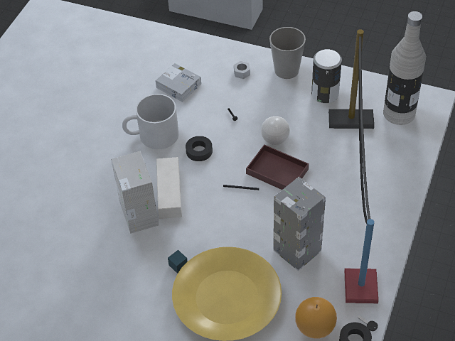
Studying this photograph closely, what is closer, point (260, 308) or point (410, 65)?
point (260, 308)

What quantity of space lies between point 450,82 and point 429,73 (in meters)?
0.086

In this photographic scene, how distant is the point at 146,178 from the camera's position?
186.7cm

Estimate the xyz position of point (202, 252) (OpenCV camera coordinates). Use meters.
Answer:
(-0.053, 0.171, 1.900)

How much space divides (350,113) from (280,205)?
438mm

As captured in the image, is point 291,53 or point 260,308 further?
point 291,53

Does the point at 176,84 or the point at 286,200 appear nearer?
the point at 286,200

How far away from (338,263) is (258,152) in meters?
0.333

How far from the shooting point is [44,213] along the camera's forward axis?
2.007m

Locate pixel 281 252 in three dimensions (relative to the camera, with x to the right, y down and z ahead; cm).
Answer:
(11.3, 17.1, 189.7)

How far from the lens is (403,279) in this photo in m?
2.840

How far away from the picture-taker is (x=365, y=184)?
178.4 centimetres

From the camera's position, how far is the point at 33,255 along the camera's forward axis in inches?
76.26

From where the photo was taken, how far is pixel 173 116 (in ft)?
6.778

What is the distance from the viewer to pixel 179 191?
1987 mm

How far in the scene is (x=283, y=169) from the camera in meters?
2.061

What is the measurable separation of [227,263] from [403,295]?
1073 mm
